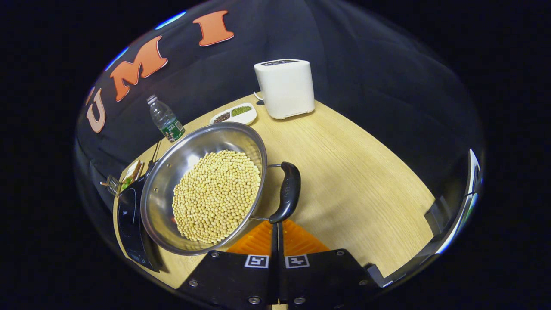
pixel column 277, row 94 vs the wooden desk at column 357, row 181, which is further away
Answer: pixel column 277, row 94
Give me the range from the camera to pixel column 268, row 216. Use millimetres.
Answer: 182
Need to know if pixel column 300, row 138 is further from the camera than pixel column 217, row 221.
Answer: yes
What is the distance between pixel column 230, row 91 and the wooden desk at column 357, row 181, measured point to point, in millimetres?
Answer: 656
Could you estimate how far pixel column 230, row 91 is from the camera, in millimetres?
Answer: 564
